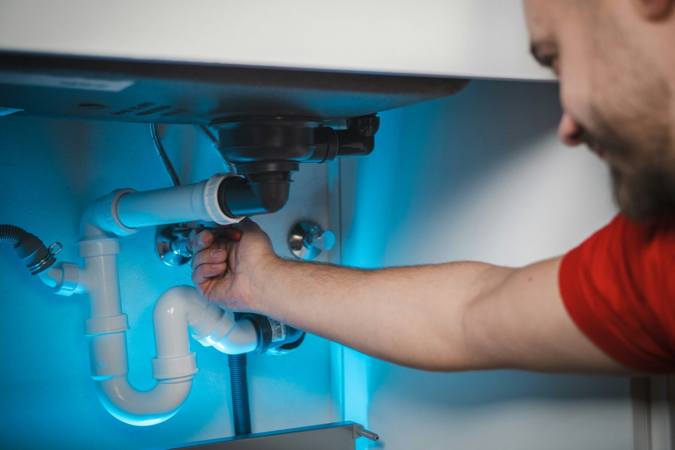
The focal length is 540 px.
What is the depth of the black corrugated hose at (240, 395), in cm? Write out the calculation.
Endpoints: (236, 354), (242, 436)
Actual size ≈ 15.5 cm
Size in the image = √((242 − 236)² + (436 − 354)²) = 82 px
Depth = focal length × actual size / size in the image = 540 × 15.5 / 82 = 102.1 cm
